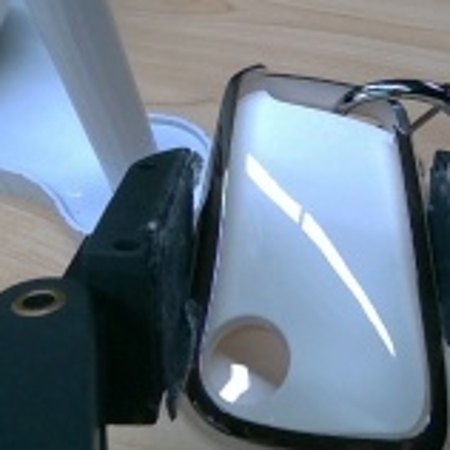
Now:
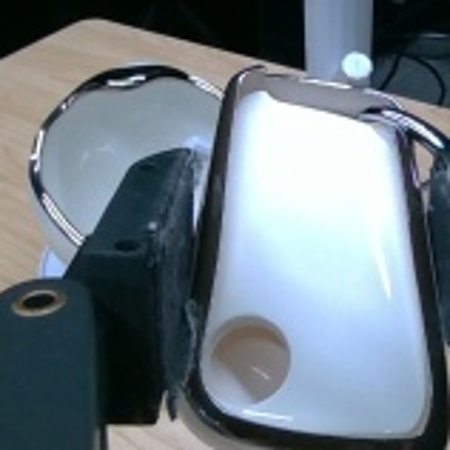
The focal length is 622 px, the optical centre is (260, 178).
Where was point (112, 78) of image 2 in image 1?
out of view
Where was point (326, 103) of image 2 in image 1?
moved
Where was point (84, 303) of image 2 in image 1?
on the gripper
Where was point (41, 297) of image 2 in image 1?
on the gripper
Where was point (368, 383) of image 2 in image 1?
moved
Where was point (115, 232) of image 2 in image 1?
on the gripper
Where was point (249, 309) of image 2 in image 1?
moved
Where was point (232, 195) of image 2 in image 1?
moved
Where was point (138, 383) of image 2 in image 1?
on the gripper
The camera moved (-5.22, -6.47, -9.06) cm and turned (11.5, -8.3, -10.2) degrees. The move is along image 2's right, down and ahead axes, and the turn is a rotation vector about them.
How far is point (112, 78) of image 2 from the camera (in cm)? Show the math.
Match in image 1: out of view, so can't triangulate
Estimated depth ≈ 34.7 cm
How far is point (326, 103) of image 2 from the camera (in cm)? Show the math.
Match in image 1: it moved, so can't triangulate
Estimated depth ≈ 11.0 cm
